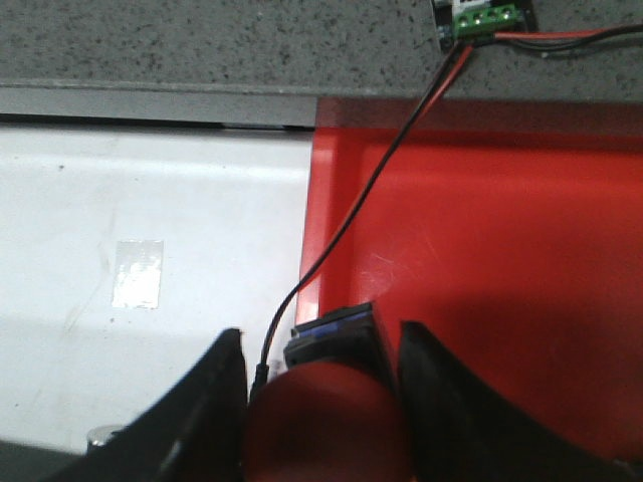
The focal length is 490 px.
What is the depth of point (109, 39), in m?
0.215
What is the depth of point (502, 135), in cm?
25.3
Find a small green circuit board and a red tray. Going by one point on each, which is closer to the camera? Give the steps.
Small green circuit board: pixel (478, 22), depth ≈ 17.7 cm
Red tray: pixel (500, 241), depth ≈ 26.5 cm
Compare the depths: 17.7 < 26.5
Answer: small green circuit board
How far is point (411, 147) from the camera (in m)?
0.280
